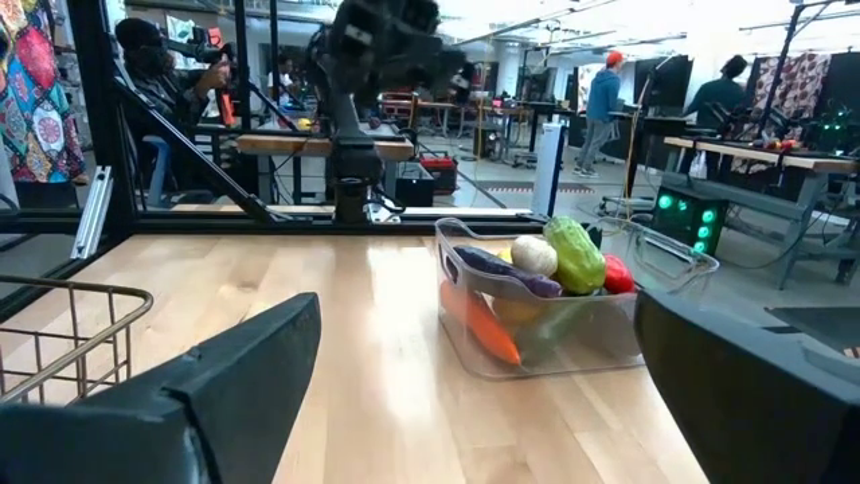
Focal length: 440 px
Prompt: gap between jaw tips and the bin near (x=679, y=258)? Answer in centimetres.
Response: I estimate 43.8 cm.

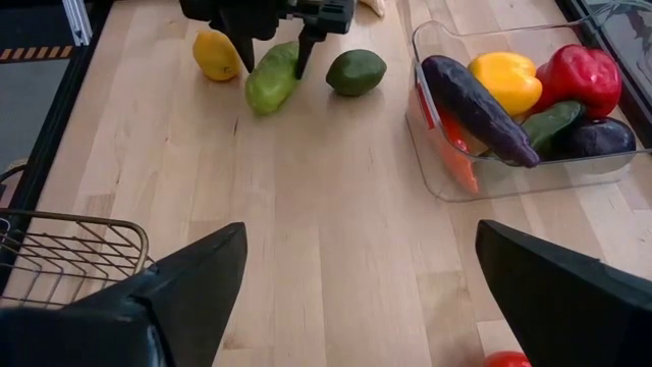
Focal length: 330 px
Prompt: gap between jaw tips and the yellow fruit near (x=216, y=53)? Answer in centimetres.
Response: I estimate 39.4 cm.

